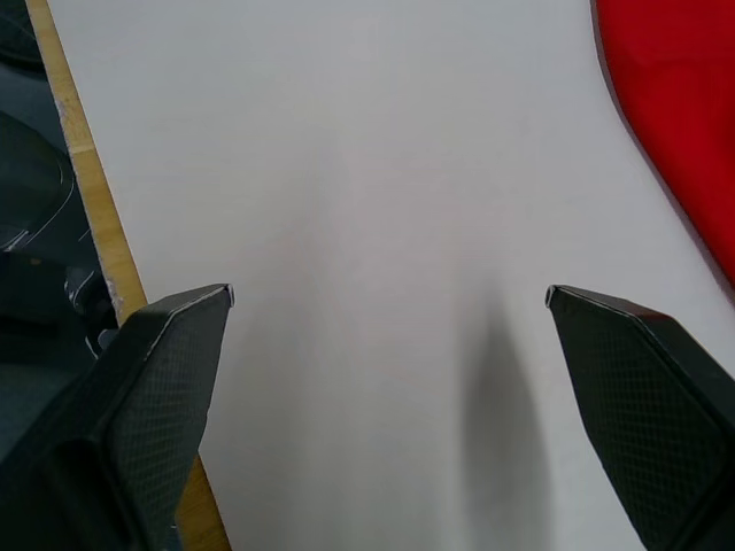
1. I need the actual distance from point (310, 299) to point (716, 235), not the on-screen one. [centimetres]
13.3 centimetres.
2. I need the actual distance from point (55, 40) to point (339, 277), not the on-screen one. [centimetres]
14.6 centimetres.
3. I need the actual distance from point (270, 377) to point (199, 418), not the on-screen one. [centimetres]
3.1 centimetres.
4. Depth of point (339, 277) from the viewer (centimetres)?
12.8 centimetres.
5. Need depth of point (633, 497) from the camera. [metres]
0.069 metres.
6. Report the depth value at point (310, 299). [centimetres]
12.4 centimetres.
